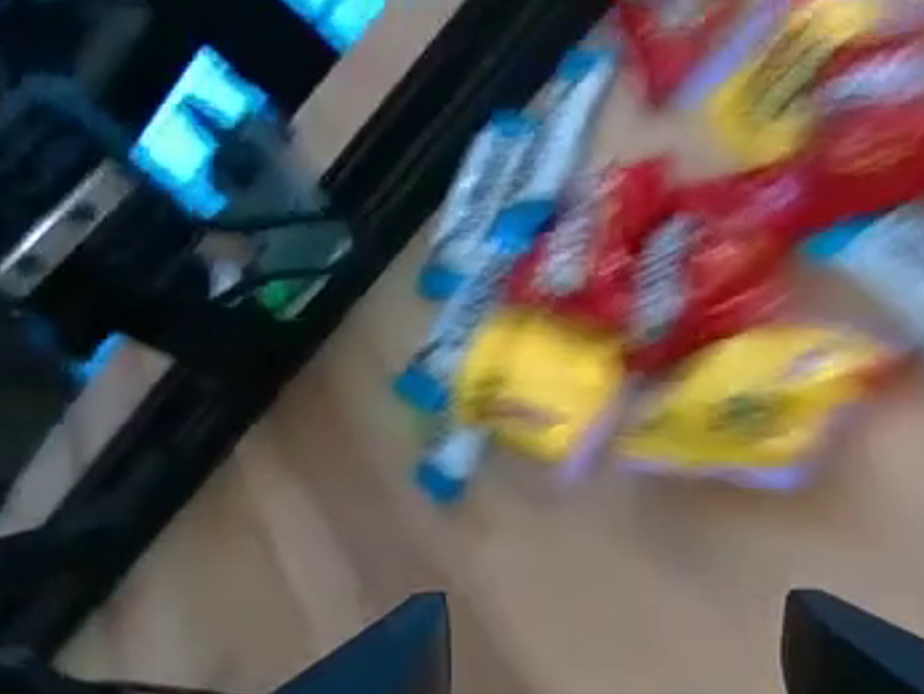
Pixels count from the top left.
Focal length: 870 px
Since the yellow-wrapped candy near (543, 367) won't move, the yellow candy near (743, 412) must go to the left in the image to meet it.
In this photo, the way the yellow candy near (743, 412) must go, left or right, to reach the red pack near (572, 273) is left.
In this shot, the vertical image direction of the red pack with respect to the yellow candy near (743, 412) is up.
